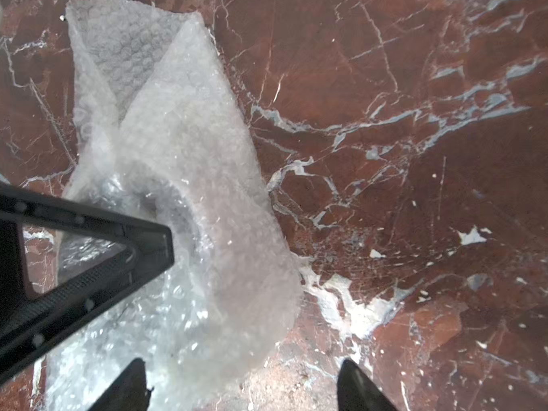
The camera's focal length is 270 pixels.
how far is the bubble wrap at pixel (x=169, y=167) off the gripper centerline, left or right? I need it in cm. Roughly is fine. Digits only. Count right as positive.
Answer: -3
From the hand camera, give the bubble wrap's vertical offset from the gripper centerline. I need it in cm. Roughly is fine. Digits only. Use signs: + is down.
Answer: -5
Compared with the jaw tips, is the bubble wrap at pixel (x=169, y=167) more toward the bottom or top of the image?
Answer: top
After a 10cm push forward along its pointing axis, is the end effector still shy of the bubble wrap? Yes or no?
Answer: no
